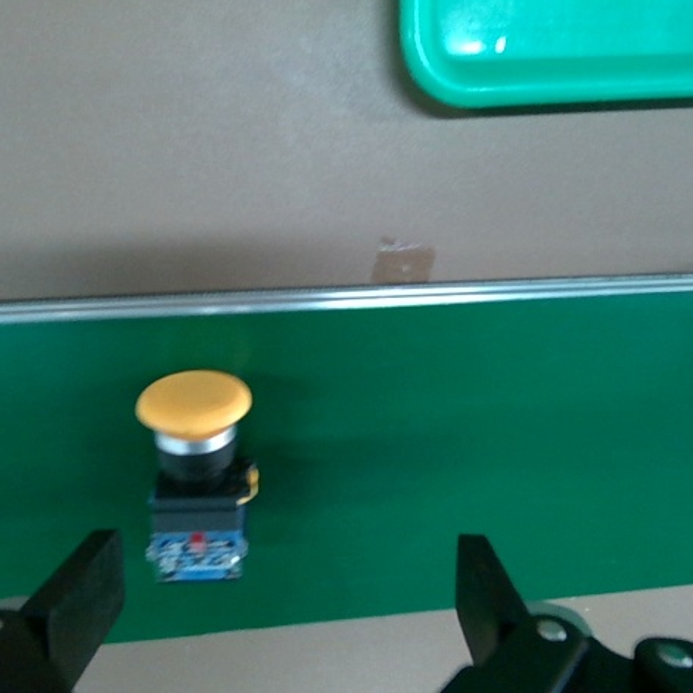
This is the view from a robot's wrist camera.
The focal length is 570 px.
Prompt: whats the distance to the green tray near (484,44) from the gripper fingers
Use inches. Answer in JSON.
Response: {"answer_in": 9.1}

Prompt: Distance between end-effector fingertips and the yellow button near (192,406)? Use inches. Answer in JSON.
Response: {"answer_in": 2.5}

